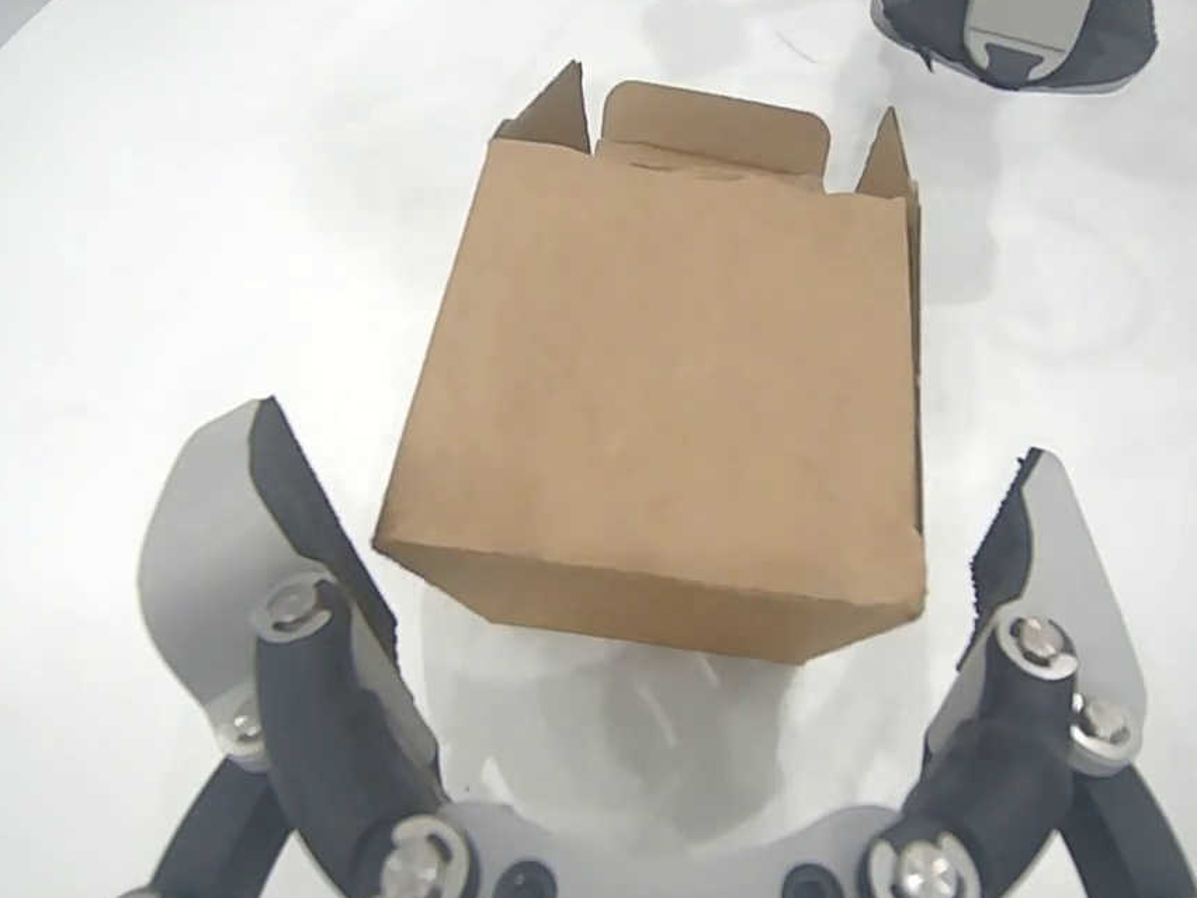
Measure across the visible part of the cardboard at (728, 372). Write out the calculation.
Actual size ≈ 8.0 cm
Endpoints: (435, 326), (918, 402)
Apparent size = √((918 - 435)² + (402 - 326)²) = 489 px
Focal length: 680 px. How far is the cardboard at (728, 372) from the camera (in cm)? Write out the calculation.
Depth = focal length × actual size / apparent size = 680 × 8.0 / 489 = 11.1 cm
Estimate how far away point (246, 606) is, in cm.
7.9
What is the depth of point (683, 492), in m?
0.101
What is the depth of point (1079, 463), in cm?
19.9
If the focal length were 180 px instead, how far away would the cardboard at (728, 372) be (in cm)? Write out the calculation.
Depth = focal length × actual size / apparent size = 180 × 8.0 / 489 = 2.9 cm
